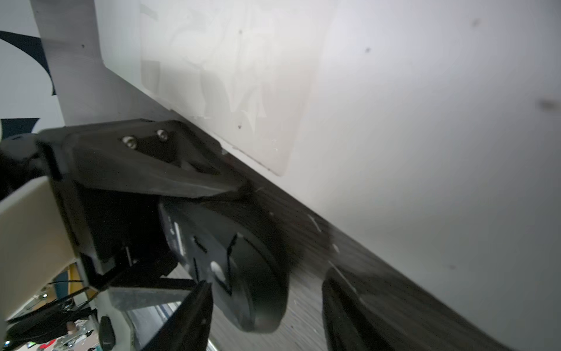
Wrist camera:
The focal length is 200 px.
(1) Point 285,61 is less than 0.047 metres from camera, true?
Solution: No
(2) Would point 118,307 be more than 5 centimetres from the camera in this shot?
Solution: Yes
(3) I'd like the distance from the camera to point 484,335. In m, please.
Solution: Around 0.064 metres
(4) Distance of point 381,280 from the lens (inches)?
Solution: Around 3.1 inches
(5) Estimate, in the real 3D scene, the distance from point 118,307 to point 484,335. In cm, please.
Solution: Around 18.3 centimetres
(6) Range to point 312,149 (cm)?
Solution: Around 7.8 centimetres
